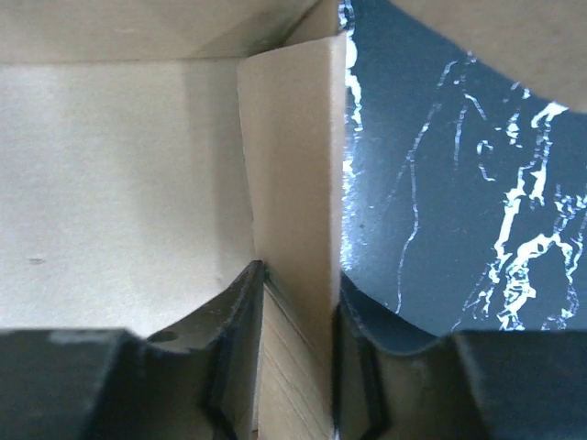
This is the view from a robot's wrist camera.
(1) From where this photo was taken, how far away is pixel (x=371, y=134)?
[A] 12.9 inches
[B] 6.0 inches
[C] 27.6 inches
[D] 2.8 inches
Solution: B
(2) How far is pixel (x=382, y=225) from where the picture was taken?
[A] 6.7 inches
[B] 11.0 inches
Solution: A
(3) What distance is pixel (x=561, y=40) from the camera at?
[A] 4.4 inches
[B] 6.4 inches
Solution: B
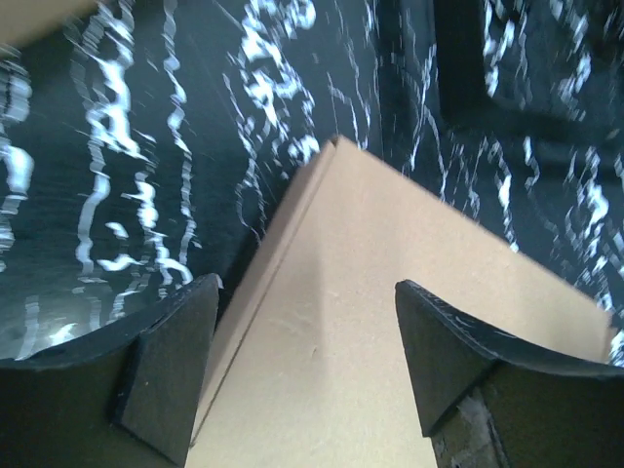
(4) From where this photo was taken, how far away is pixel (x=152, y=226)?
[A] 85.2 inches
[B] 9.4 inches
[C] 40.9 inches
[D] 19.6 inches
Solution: B
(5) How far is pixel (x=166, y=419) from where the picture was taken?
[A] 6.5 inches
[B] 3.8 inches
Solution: B
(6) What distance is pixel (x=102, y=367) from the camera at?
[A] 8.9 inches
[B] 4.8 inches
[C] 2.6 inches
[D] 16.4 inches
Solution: C
